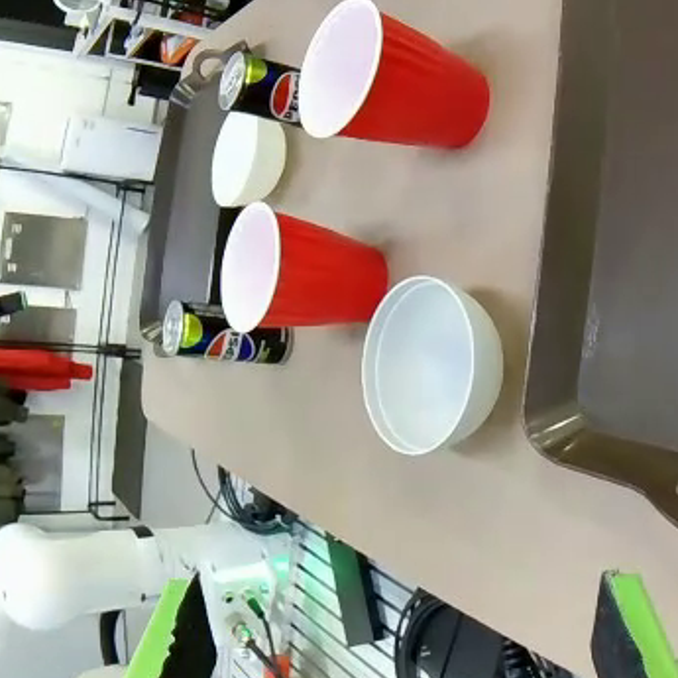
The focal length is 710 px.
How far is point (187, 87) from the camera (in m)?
0.97
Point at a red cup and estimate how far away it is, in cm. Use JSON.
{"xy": [380, 79], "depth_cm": 40.0}
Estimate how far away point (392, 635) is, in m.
0.77
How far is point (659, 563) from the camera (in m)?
0.35
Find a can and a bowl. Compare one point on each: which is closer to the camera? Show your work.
Can: at (258, 87), depth: about 55.4 cm
Bowl: at (433, 362), depth: about 49.3 cm
Depths: 49.3 < 55.4
Closer: bowl
